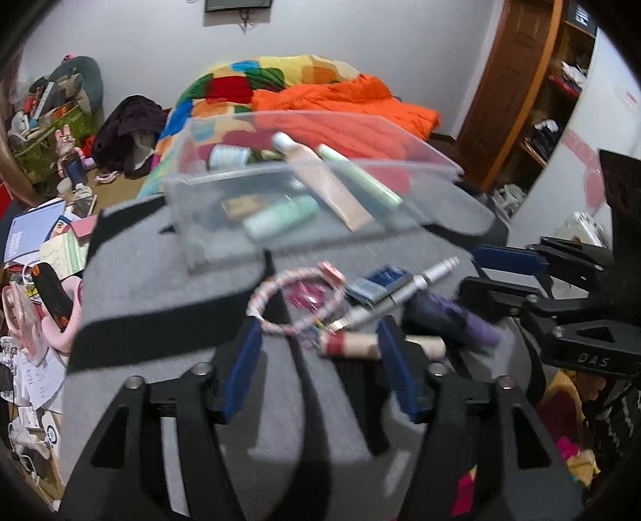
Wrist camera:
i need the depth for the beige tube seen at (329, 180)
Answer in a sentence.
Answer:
The beige tube seen at (329, 180) appears at a camera distance of 0.169 meters.
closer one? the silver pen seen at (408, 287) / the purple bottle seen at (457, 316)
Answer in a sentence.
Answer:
Comparing the silver pen seen at (408, 287) with the purple bottle seen at (457, 316), the nearer to the camera is the purple bottle.
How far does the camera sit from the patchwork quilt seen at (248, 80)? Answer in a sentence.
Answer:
Seen from the camera, the patchwork quilt seen at (248, 80) lies at a depth of 0.627 meters.
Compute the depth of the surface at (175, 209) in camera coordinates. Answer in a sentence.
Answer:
From the look of it, the surface at (175, 209) is 0.136 meters from the camera.
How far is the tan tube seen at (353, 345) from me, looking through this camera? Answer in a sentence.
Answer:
Measured from the camera, the tan tube seen at (353, 345) is 0.138 meters away.
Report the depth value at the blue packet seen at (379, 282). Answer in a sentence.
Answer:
Along the camera's viewing axis, the blue packet seen at (379, 282) is 0.174 meters out.
